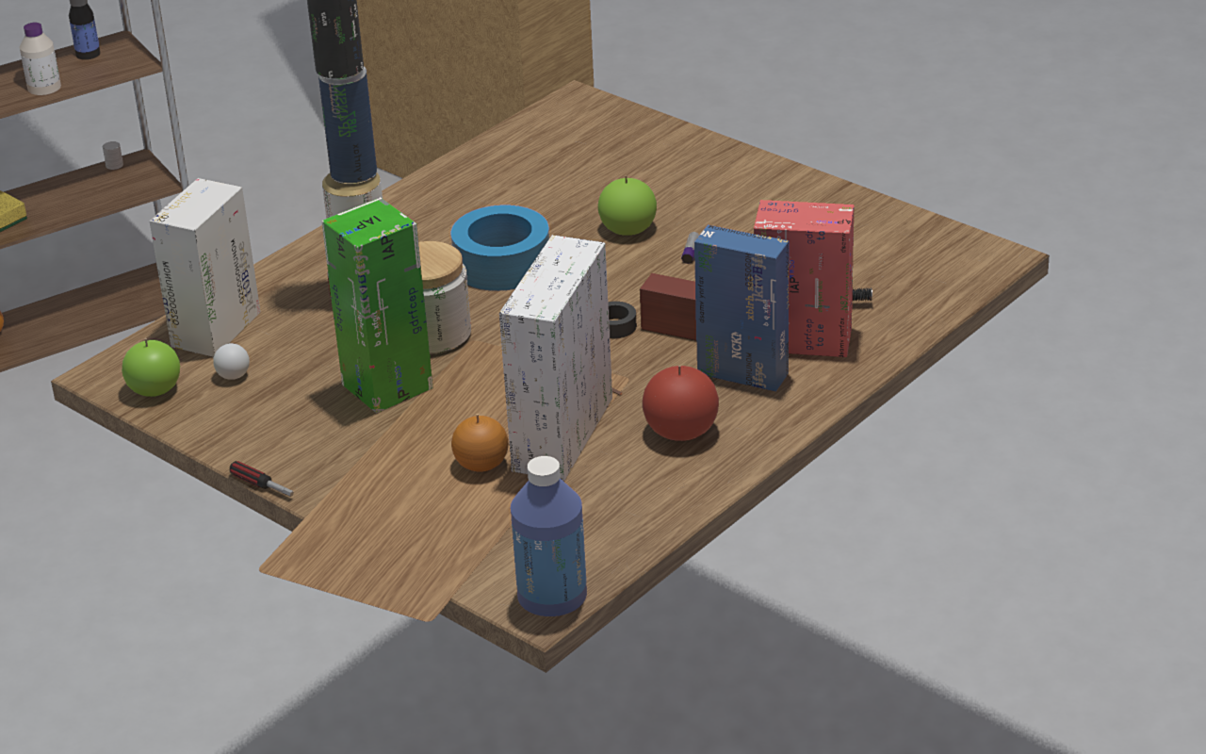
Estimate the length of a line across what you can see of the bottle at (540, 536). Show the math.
Actual size ~ 6.8 cm
Endpoints: (512, 538), (584, 533)
Size in pixels = sqrt((584 - 512)**2 + (538 - 533)**2) = 72 px
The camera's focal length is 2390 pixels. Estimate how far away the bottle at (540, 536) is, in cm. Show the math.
Distance = focal length * actual size / size in pixels = 2390 * 6.8 / 72 = 225.7 cm
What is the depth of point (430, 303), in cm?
264.1
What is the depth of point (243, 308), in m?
2.734
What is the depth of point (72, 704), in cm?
349.9
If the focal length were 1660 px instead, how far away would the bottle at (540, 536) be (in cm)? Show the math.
Distance = focal length * actual size / size in pixels = 1660 * 6.8 / 72 = 156.8 cm
